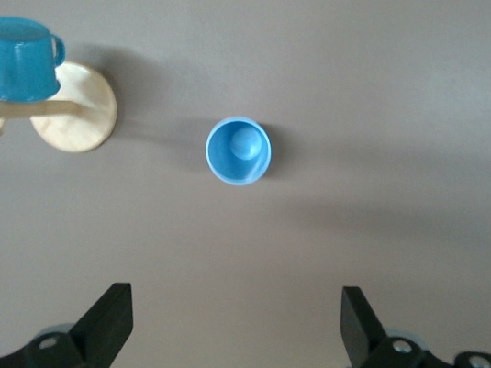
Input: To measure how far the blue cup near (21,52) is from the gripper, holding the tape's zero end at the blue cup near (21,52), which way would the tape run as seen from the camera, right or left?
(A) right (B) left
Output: (A)
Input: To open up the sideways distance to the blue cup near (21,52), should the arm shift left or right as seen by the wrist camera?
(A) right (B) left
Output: (A)
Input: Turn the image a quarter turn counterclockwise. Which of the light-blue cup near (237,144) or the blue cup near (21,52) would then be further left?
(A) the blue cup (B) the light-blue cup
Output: (A)
